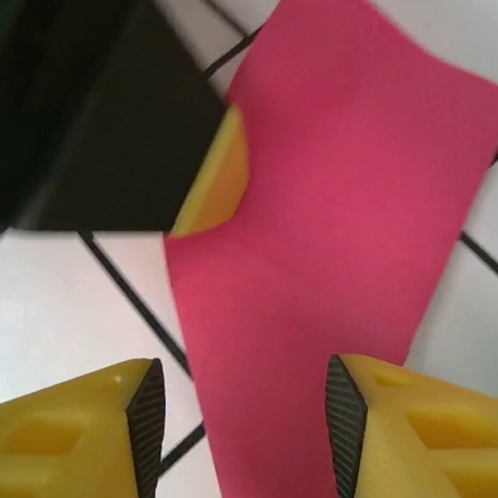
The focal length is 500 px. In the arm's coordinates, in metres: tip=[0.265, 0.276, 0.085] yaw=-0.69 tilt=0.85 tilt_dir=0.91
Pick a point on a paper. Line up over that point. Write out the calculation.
Paper: at (372, 137)
Spot straight below the gripper: (255, 391)
Offset right in the image ~ 0.047 m
Offset up in the image ~ 0.088 m
Image right, in the arm's axes = (cos(yaw), sin(yaw)) = (cos(-0.69), sin(-0.69)) = (0.771, -0.637)
Image up, in the arm's axes = (-sin(yaw), cos(yaw)) = (0.637, 0.771)
Move = offset right * image right + offset up * image up = 0.047 * (0.771, -0.637) + 0.088 * (0.637, 0.771) = (0.092, 0.038) m
Target = tip + move = (0.265, 0.276) + (0.092, 0.038) = (0.357, 0.314) m
Distance to move = sqrt(0.092**2 + 0.038**2) = 0.100 m
Lined up to begin with (within 0.02 m)? 0.100 >= 0.02, so no
